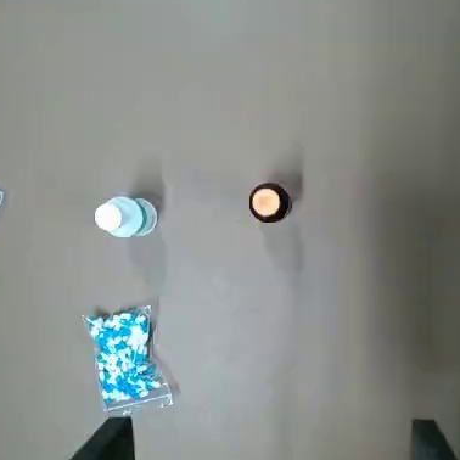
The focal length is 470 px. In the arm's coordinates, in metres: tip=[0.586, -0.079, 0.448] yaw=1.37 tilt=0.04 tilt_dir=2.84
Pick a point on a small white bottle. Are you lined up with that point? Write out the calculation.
Small white bottle: pixel (123, 217)
Spot straight below the gripper: (298, 281)
Offset right in the picture ≈ -0.189 m
Offset up in the picture ≈ 0.081 m
Picture right, in the arm's axes = (cos(yaw), sin(yaw)) = (cos(1.37), sin(1.37)) = (0.199, 0.980)
Picture up, in the arm's axes = (-sin(yaw), cos(yaw)) = (-0.980, 0.199)
Move = offset right * picture right + offset up * picture up = -0.189 * (0.199, 0.980) + 0.081 * (-0.980, 0.199) = (-0.117, -0.169) m
Target = tip + move = (0.586, -0.079) + (-0.117, -0.169) = (0.469, -0.248) m
Length of the move = sqrt((-0.117)^2 + (-0.169)^2) = 0.206 m
Lined up (within 0.02 m)? 0.206 >= 0.02, so no
